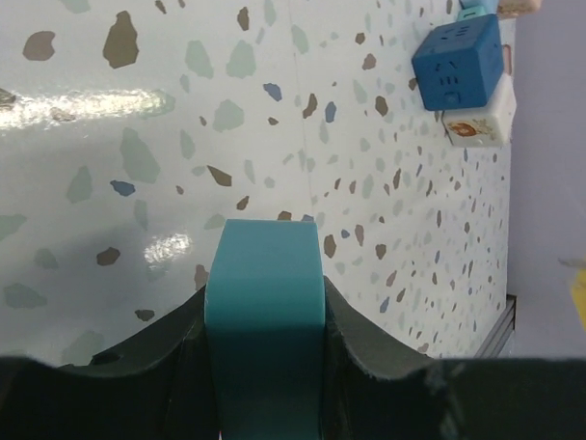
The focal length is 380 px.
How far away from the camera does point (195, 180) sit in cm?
19.7

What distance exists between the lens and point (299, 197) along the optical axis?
0.26 metres

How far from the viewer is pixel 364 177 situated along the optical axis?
12.26 inches

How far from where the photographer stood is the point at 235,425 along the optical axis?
109 mm

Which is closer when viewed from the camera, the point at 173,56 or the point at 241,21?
the point at 173,56

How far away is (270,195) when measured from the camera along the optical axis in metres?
0.24

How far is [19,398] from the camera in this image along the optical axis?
0.118ft

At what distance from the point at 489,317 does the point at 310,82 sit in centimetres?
55.8

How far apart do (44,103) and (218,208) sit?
94 mm

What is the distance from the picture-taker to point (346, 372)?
2.63 inches

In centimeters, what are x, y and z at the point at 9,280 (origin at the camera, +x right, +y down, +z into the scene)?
(-10.9, 2.3, 14.2)

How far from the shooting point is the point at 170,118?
0.18 m

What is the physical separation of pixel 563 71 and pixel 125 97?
0.66 m

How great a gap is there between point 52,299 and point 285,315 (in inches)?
4.52

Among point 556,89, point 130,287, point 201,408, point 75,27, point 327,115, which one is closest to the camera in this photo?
point 201,408

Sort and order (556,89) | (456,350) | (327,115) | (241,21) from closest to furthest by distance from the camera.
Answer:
(241,21) < (327,115) < (456,350) < (556,89)

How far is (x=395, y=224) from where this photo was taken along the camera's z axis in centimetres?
35.8

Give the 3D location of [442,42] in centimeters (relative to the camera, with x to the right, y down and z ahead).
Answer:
(13.6, -16.1, 33.7)

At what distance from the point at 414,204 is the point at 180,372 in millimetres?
346

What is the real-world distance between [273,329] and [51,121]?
12.4cm

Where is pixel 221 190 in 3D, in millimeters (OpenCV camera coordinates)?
(-40, -16, 209)

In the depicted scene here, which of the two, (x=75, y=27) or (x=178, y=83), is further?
(x=178, y=83)

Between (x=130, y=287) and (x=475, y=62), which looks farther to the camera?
(x=475, y=62)
